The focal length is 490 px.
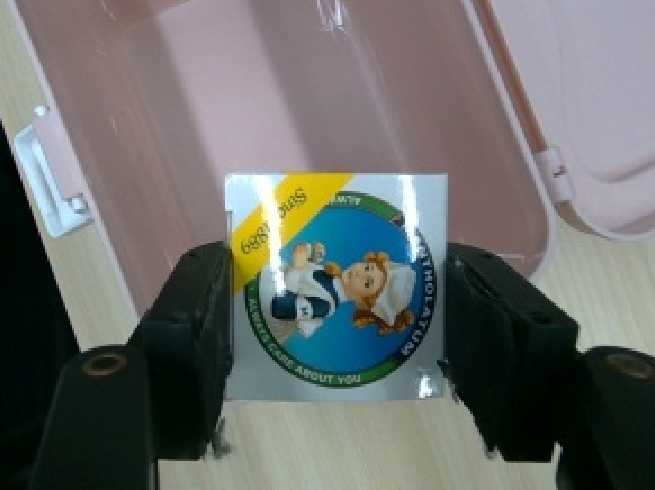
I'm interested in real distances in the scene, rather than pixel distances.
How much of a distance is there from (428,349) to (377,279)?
17 mm

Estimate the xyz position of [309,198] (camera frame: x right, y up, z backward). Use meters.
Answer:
(-0.004, 0.009, -0.099)

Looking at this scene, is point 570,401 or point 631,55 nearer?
point 570,401

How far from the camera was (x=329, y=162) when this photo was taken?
303mm

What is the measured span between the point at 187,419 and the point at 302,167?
240 millimetres

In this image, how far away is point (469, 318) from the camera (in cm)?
8.8

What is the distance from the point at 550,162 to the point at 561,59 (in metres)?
0.17

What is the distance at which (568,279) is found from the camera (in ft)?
1.03

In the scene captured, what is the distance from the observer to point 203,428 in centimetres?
7.5

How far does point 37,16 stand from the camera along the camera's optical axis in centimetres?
18.1

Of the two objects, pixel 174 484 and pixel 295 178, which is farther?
pixel 174 484

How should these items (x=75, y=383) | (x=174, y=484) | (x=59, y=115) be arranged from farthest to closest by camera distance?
(x=174, y=484) > (x=59, y=115) > (x=75, y=383)

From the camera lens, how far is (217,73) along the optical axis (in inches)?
11.71

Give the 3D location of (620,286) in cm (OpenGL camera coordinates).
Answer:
(18.2, -2.6, -31.7)

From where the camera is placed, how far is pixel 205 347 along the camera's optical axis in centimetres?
7.6

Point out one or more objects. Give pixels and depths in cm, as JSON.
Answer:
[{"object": "small carton", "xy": [334, 286], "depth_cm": 9.8}]

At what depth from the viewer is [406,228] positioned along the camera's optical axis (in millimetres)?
99
